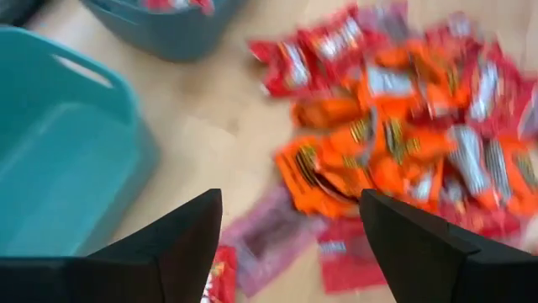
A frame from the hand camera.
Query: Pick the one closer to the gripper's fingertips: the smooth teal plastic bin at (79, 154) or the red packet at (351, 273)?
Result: the red packet
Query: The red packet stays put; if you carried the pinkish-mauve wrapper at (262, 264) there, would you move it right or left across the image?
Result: right
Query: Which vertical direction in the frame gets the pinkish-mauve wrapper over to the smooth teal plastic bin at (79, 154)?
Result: up
